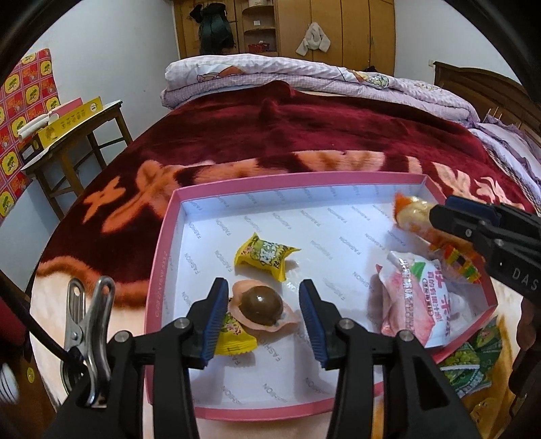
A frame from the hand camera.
Q1. Give me the range from the camera to the egg packet at (260, 305).
(A) 3 centimetres (B) 12 centimetres (C) 6 centimetres
A1. B

Q2. Of the pink box at (158, 270) and the spot at (145, 87), which has the smaller depth?
(A) the spot at (145, 87) (B) the pink box at (158, 270)
A2. B

Q3. Which has the larger depth value, the spot at (159, 134) or the spot at (204, 185)?
(A) the spot at (159, 134) (B) the spot at (204, 185)
A3. A

Q4. What distance is the spot at (301, 56) from the camera at?
(A) 390 centimetres (B) 89 centimetres (C) 42 centimetres (D) 186 centimetres
A4. D

Q5. how far between the spot at (352, 131) and the egg packet at (260, 305)
(A) 125 centimetres (B) 39 centimetres (C) 70 centimetres
A5. B

Q6. What's the camera depth reading for the spot at (352, 131)?
(A) 19 centimetres (B) 132 centimetres (C) 36 centimetres (D) 69 centimetres
A6. C

